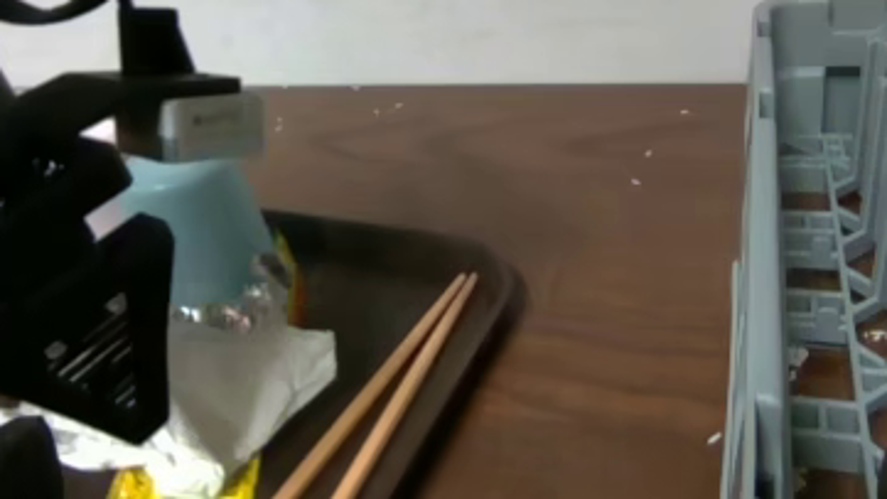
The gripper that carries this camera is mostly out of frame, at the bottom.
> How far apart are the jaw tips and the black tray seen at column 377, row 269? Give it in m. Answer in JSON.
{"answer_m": 0.346}
